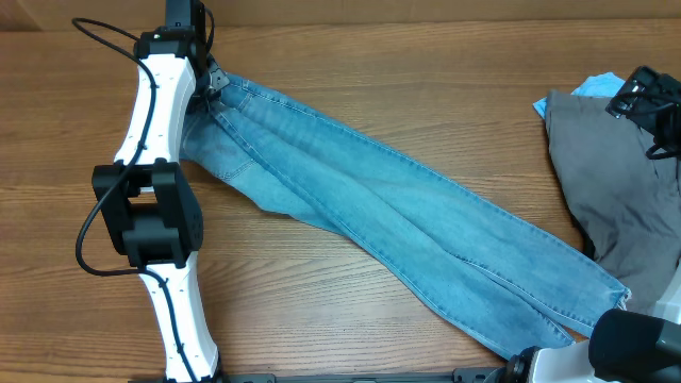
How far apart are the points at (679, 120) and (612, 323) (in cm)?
24.4
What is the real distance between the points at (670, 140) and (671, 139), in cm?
0.4
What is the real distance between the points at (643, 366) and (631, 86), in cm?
35.2
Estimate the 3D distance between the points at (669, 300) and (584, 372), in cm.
15.4
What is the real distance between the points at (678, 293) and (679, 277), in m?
0.020
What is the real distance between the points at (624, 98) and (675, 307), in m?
0.302
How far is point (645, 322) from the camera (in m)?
0.422
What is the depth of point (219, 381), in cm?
69.2
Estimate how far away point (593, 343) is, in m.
0.502
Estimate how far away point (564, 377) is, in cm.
58.9
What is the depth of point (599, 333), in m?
0.496
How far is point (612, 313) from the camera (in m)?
0.486
